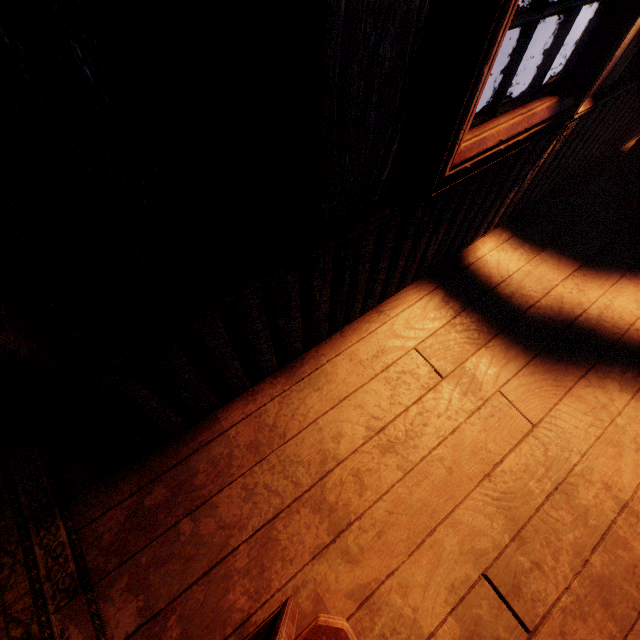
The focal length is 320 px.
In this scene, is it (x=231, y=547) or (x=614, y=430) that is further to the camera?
(x=614, y=430)

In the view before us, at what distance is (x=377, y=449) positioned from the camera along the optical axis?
1695 mm

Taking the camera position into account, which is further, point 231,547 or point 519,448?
point 519,448

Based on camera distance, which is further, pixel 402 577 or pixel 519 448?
pixel 519 448

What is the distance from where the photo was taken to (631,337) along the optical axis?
2090 mm

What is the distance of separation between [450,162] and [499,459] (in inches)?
58.7

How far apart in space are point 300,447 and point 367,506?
43cm

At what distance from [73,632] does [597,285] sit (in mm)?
3508

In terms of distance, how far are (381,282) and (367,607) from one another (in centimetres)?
157

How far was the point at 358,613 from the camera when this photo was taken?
1.35m

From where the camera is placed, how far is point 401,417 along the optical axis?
1.79 m

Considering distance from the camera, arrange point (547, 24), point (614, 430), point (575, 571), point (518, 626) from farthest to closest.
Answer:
point (547, 24) > point (614, 430) > point (575, 571) > point (518, 626)

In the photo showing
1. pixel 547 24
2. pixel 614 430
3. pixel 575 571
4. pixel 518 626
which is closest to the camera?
pixel 518 626

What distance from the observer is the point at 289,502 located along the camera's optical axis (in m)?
1.56

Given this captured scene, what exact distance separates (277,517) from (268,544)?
111 mm

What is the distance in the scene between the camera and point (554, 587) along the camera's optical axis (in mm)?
1407

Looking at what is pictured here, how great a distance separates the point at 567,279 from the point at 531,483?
1.53m

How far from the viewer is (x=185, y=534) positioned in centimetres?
148

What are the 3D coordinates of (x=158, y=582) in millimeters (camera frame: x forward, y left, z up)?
(1391, 702, -1141)

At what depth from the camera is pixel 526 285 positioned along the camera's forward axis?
2289 mm

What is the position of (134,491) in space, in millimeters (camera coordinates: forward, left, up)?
(1571, 911, -842)

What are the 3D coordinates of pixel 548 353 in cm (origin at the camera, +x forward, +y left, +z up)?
(202, -144, -21)

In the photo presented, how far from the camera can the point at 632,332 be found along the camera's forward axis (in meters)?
2.11
